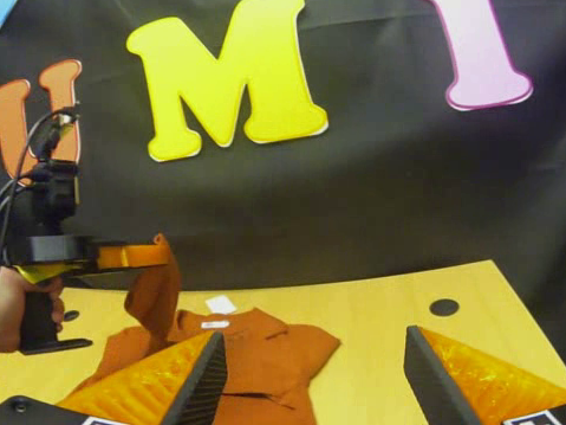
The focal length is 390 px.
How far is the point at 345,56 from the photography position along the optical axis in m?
0.63

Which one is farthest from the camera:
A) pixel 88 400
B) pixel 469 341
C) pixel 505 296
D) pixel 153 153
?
pixel 153 153

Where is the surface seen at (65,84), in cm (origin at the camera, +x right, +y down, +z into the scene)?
(-49.8, -31.0, 71.2)

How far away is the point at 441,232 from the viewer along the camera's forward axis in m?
0.72

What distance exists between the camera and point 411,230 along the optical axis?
73.0cm

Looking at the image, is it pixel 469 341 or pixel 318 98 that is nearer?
pixel 469 341

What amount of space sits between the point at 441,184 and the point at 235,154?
403 mm

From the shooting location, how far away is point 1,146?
777mm

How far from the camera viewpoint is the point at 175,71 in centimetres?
69.1

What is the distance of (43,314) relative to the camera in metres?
0.31

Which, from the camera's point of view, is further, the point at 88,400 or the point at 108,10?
the point at 108,10

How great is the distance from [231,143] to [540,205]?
2.145 ft

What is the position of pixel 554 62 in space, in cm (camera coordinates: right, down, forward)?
(53.9, -32.7, 55.8)

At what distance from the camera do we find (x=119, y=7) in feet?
2.16

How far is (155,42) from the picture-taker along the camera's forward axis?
0.68 metres

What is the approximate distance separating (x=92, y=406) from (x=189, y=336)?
630mm

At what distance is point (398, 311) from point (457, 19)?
63.6cm

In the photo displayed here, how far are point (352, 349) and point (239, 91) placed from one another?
561 millimetres

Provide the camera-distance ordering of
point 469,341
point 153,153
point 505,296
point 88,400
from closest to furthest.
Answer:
1. point 88,400
2. point 469,341
3. point 505,296
4. point 153,153

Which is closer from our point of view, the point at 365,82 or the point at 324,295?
the point at 365,82

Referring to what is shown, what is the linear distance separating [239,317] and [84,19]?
2.612ft

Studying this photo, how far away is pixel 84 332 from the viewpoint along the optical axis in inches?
28.78

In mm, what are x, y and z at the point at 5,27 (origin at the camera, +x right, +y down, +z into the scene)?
(-747, -514, 678)
